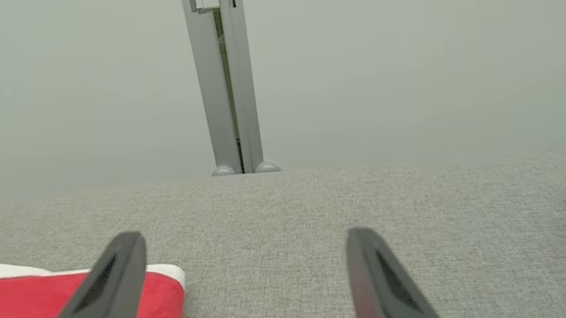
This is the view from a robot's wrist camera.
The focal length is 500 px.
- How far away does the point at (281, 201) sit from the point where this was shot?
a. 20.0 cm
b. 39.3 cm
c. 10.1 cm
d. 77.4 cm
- b
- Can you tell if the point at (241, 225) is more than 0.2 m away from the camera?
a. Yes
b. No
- a
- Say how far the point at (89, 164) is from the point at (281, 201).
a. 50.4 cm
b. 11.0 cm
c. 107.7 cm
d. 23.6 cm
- a
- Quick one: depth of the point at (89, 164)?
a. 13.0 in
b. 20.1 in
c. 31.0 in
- c
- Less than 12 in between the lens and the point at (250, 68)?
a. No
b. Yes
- a
